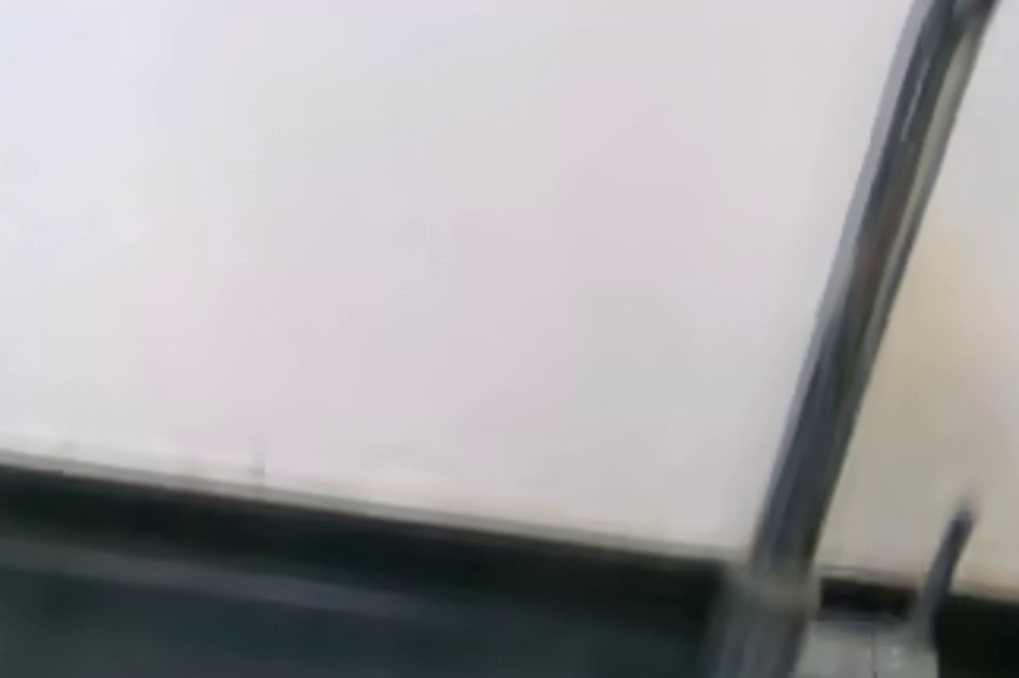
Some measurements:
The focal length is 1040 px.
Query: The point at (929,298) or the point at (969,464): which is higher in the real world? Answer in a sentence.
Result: It's the point at (929,298).
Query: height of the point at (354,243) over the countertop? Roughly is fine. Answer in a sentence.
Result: Its height is 0.18 meters.
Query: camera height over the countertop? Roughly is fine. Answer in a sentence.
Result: It's 0.31 meters up.
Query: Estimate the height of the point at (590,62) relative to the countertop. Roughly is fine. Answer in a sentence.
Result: It's 0.26 meters up.
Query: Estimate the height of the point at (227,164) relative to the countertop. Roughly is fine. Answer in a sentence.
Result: Its height is 0.21 meters.
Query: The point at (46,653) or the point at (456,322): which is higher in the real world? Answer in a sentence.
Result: The point at (456,322) is higher.
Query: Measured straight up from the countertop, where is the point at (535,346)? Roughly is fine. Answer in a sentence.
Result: It's 0.14 meters up.
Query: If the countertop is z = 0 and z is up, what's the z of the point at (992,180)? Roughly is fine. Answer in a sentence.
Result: Its height is 0.23 meters.
